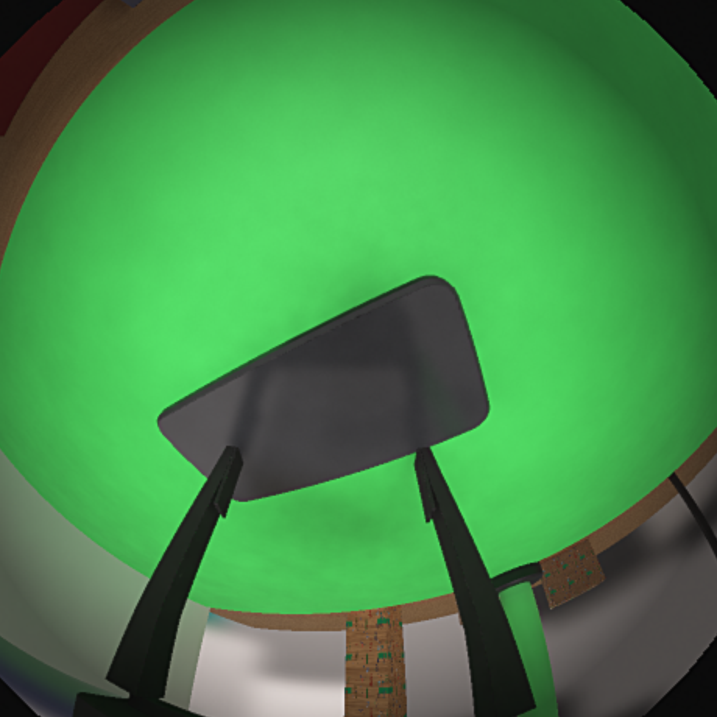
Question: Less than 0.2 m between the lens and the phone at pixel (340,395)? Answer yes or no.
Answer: Yes

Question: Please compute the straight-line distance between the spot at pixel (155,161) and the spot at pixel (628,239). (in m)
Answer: About 0.20 m

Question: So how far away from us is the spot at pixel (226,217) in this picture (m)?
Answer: About 0.08 m

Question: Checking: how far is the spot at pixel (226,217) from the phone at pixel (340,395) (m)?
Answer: About 0.08 m

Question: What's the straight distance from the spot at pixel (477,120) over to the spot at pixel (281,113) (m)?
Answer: About 0.07 m

